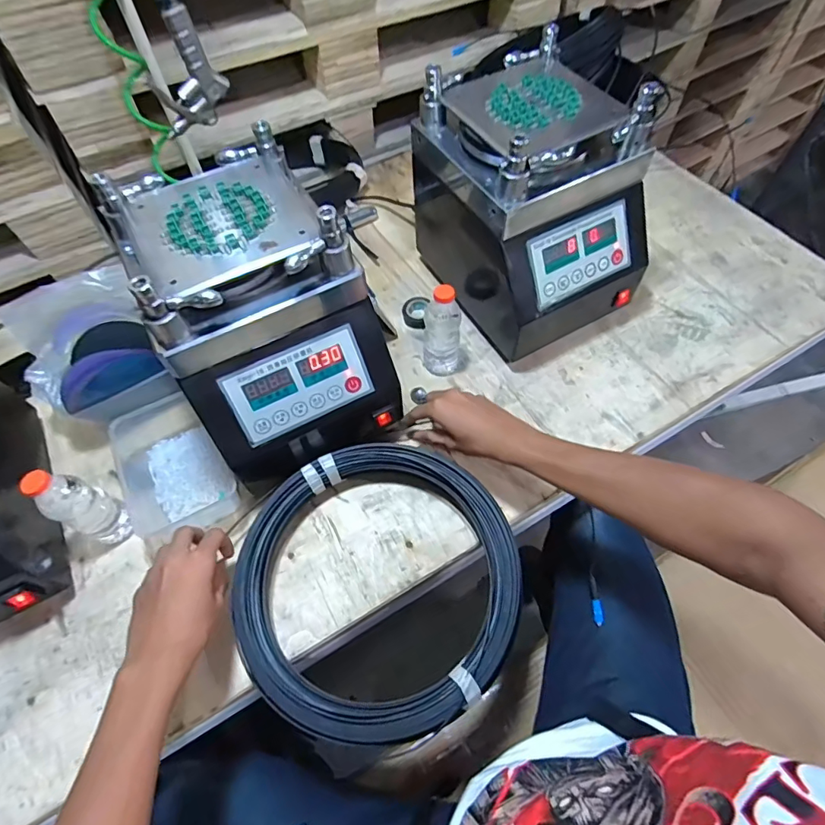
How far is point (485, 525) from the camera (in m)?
0.517
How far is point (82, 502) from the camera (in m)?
0.532
